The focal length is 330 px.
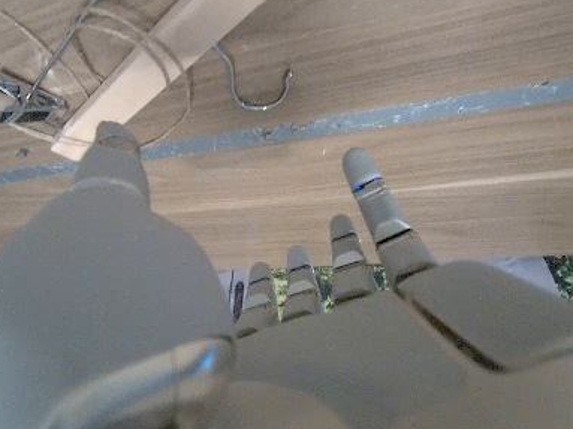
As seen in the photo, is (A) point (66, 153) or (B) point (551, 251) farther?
(B) point (551, 251)

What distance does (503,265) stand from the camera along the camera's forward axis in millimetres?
498

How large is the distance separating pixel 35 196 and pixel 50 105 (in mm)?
156

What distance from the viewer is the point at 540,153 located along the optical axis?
1.081 feet

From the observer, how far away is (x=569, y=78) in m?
0.268

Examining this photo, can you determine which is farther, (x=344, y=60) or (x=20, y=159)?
(x=20, y=159)

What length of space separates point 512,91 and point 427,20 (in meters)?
0.095

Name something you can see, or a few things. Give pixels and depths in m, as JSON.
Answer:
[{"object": "clip", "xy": [27, 97], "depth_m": 0.247}]

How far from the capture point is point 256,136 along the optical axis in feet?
0.970

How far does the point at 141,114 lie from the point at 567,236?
1.625ft

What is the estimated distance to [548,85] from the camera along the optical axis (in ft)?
0.892

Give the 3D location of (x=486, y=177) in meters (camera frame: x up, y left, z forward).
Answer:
(0.031, -0.186, 0.353)

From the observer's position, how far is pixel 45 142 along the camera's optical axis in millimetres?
288

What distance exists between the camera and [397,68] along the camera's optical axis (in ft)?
0.823

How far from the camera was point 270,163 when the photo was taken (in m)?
0.326

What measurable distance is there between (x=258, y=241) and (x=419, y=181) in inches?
7.99

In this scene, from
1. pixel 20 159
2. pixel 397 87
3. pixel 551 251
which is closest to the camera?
pixel 397 87

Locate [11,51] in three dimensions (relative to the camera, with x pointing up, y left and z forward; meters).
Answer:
(0.108, 0.198, 0.217)
